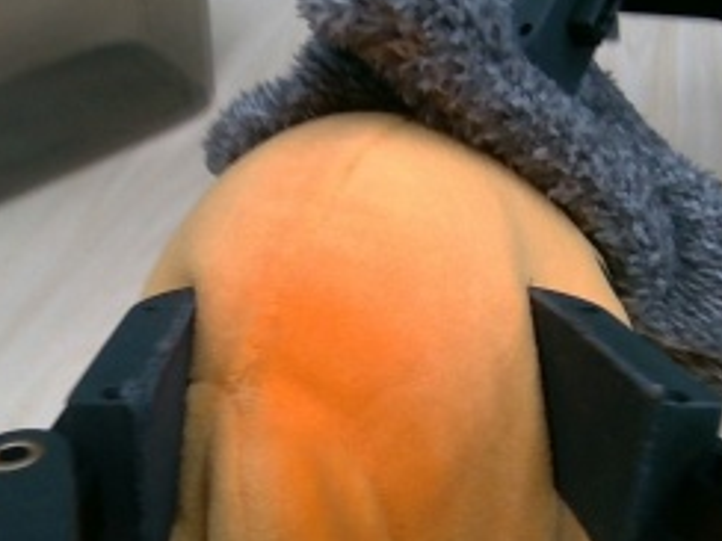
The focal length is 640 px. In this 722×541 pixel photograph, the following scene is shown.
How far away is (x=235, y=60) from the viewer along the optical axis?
0.389m

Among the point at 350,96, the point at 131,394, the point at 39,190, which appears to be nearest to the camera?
the point at 131,394

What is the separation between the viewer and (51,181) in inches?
12.10

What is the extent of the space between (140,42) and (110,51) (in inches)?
0.61

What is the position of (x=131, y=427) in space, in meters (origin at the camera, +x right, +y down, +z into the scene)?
(-0.024, 0.017, 0.066)

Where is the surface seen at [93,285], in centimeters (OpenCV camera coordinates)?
(-11.1, 0.6, 25.8)

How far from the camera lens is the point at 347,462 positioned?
78 millimetres

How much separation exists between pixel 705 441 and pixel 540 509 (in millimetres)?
24

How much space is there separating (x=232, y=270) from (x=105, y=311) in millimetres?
181

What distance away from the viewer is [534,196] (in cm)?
13.0

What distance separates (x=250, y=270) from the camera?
0.086m

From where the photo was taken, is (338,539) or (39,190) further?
(39,190)

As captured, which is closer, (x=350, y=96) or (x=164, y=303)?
(x=164, y=303)

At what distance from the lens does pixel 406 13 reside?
0.113 m

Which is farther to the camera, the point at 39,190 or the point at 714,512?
the point at 39,190

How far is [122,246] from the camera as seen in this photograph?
0.898 feet

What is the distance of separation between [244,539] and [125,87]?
0.284m

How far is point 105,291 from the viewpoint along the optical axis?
255mm

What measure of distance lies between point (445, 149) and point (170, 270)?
55 millimetres

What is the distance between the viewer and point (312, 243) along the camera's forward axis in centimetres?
8.6

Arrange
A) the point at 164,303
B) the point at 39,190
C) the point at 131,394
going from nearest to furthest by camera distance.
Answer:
the point at 131,394
the point at 164,303
the point at 39,190

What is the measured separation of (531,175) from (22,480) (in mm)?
104

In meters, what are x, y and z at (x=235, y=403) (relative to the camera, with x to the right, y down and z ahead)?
(-0.016, 0.017, 0.080)
